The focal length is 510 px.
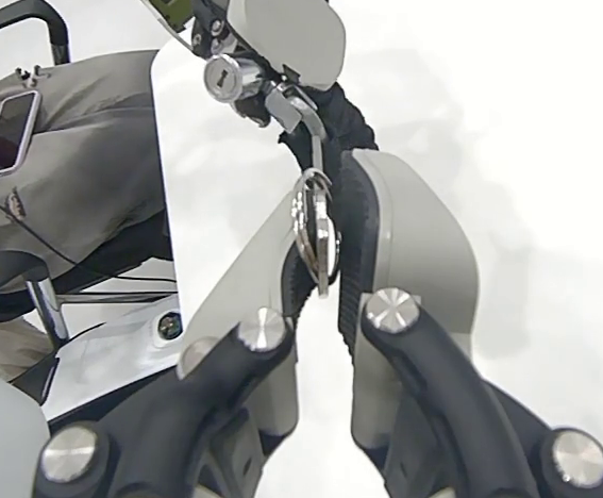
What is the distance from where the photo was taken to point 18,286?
866 mm

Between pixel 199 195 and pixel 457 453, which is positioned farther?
pixel 199 195

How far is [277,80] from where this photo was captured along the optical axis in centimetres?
20.2

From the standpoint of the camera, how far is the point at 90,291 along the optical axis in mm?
950

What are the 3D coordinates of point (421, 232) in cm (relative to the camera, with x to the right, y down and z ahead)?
(2.1, -0.3, 9.0)

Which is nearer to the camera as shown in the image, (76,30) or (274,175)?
(274,175)

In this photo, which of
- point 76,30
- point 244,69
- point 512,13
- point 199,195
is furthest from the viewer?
point 76,30

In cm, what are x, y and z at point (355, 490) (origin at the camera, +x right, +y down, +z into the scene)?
(4.0, 17.8, 39.8)

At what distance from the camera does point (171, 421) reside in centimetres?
7.3

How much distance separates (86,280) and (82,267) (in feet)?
0.092

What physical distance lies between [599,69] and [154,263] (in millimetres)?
800

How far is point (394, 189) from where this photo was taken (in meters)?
0.097

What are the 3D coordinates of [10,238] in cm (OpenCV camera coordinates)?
(-42.8, -1.8, 78.0)

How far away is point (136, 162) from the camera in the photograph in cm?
78.0

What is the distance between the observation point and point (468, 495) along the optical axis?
6.3cm

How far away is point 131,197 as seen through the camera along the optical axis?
788 mm

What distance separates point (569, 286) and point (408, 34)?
31.0cm

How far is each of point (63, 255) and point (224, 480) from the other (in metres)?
0.804

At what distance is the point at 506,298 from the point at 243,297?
344mm

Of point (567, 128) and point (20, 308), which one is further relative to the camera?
point (20, 308)

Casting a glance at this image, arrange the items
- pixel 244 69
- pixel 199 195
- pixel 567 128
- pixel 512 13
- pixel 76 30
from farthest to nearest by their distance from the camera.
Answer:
pixel 76 30
pixel 199 195
pixel 512 13
pixel 567 128
pixel 244 69

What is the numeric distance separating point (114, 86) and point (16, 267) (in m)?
0.321

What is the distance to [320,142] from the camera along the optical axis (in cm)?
21.2
